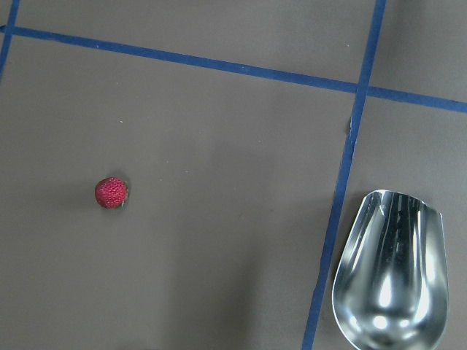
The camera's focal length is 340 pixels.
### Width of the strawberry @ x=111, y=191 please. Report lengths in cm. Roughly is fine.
3

